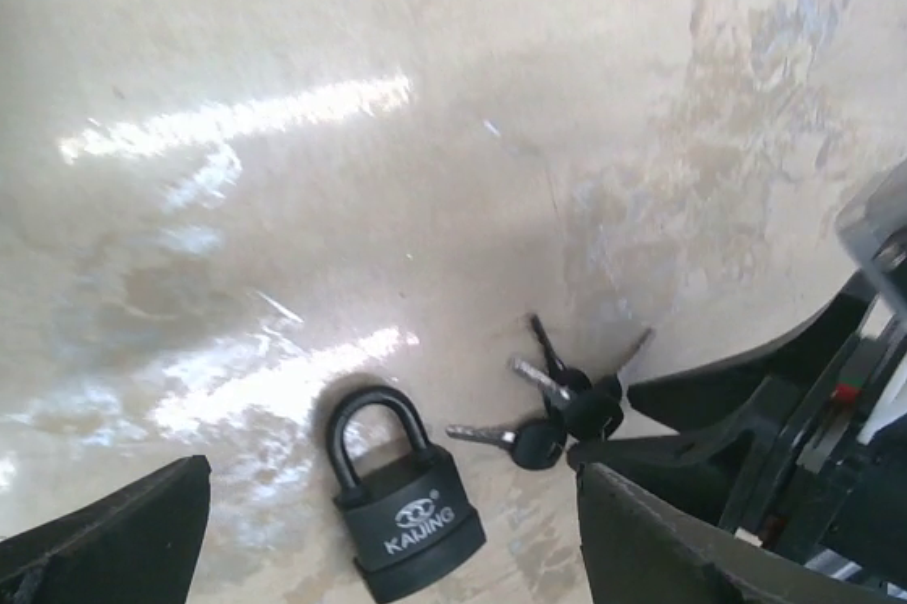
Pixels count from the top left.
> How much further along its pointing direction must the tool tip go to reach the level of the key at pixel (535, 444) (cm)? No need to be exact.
Around 9 centimetres to go.
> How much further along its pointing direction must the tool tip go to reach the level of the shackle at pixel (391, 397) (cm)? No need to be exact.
Around 8 centimetres to go.
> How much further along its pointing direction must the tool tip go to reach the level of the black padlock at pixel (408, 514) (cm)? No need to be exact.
Around 5 centimetres to go.
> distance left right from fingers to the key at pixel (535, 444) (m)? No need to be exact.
0.06 metres right, roughly.
